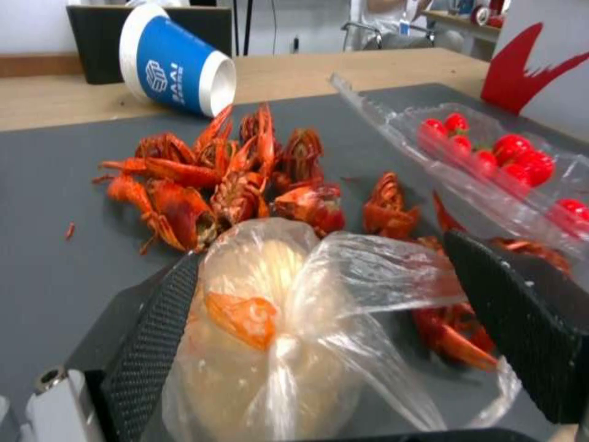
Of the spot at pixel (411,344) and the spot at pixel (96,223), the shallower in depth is the spot at pixel (411,344).
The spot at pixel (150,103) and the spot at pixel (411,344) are 37.7 centimetres apart.
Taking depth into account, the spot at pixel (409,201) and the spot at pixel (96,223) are 24.5 centimetres apart.
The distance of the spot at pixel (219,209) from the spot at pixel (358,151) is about 18.2 centimetres.
